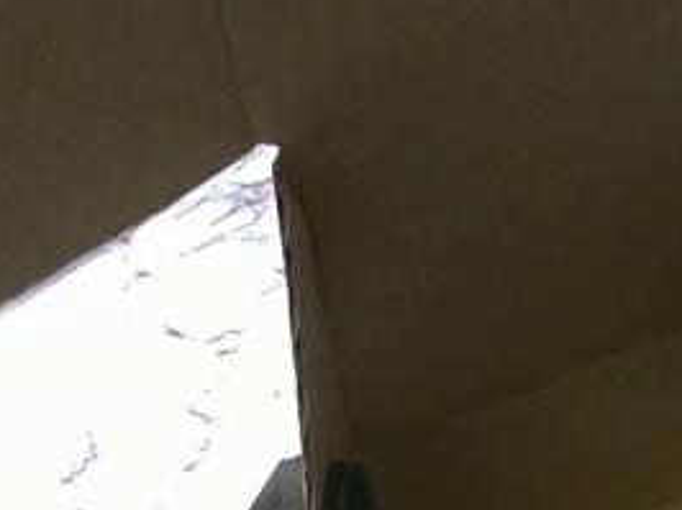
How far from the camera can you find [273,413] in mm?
285

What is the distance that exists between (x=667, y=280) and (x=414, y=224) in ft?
0.222

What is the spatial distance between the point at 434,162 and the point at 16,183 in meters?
0.051

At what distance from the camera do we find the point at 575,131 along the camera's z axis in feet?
0.433

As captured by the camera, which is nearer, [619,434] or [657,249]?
[657,249]

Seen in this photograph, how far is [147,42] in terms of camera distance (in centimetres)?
9.1

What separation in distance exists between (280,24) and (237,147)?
15mm

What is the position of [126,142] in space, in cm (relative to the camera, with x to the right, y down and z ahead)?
(-2.0, -1.1, 9.8)

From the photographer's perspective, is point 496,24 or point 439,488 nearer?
point 496,24

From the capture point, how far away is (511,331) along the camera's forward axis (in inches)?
6.67

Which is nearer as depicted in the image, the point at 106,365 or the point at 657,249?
the point at 657,249

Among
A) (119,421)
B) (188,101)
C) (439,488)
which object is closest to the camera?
(188,101)

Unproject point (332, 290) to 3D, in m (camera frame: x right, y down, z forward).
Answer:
(-0.001, 0.005, 0.136)

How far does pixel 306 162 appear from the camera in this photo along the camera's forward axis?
11.4cm

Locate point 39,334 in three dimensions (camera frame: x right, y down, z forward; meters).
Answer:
(-0.097, 0.026, 0.326)

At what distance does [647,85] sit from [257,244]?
0.702ft

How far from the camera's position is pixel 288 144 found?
0.362ft

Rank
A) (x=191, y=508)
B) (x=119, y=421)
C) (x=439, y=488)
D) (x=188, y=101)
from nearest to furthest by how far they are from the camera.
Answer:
(x=188, y=101), (x=439, y=488), (x=191, y=508), (x=119, y=421)

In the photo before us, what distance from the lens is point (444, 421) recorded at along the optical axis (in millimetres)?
188

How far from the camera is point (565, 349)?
184 mm

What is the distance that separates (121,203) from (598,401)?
13.1cm

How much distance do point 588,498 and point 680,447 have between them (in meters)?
0.024

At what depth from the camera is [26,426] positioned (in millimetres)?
301
